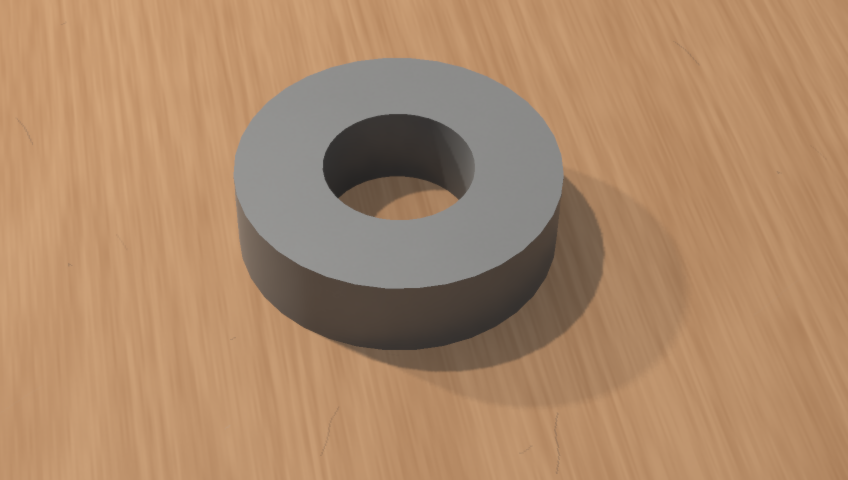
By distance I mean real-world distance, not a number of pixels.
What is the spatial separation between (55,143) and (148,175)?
0.080 ft

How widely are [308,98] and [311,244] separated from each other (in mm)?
44

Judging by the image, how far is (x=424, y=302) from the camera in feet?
1.06

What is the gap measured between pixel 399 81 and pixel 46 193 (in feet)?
0.27

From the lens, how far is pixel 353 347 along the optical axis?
1.100 feet

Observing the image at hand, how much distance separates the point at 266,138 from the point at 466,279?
0.06 metres

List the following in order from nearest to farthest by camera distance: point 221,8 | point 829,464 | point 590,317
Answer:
1. point 829,464
2. point 590,317
3. point 221,8

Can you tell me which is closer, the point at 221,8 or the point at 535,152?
the point at 535,152

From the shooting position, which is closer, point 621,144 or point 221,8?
point 621,144

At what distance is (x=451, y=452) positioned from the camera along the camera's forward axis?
0.32 m

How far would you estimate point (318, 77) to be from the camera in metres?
0.36

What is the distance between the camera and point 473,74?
14.37 inches

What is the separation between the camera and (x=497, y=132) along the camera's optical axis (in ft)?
1.16

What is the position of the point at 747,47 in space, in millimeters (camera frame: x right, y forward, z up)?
(79, 403, 47)

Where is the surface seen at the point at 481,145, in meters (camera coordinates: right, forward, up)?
(0.012, 0.349, 0.020)

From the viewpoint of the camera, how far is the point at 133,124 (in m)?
0.38

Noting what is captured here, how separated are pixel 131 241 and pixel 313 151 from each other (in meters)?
0.04

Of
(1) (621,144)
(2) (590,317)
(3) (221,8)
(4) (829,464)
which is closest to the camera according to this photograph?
(4) (829,464)

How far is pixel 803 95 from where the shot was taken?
1.283 ft

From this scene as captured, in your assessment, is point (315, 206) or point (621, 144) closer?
point (315, 206)

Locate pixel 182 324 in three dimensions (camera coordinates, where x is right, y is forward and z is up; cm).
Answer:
(-5.0, 33.8, -1.7)

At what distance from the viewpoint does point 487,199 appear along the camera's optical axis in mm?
338

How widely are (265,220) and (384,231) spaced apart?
0.02 m
